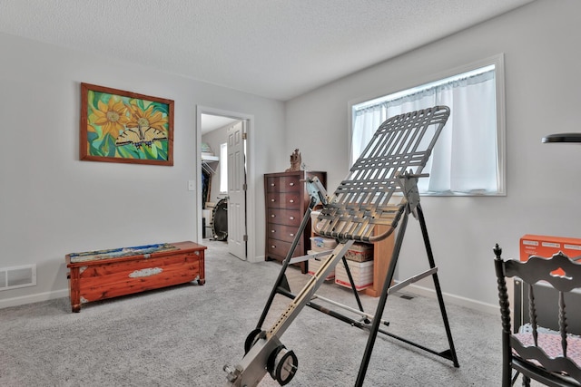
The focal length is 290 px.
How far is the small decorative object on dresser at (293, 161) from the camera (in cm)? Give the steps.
Opposite edges: (296, 148), (294, 171)
True size ≈ 32.6 cm
Size in the image = √((296 - 294)² + (171 - 148)²) = 23 px
Distance = focal length × true size / size in the image = 290 × 32.6 / 23 = 411.0 cm
